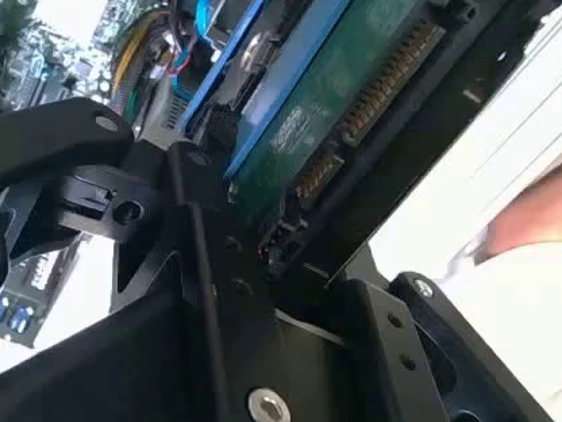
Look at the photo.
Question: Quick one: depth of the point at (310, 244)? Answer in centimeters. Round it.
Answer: From the lens, the point at (310, 244) is about 11 cm away.

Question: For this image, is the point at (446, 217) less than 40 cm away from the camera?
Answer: No

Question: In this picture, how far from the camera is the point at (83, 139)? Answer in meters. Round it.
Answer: The camera is separated from the point at (83, 139) by 0.10 m.

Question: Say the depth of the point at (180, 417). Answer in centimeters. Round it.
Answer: The point at (180, 417) is at a depth of 7 cm.

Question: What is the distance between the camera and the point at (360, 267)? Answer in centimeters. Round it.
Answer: The range from the camera to the point at (360, 267) is 12 cm.

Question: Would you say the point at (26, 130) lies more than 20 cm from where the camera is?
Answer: No

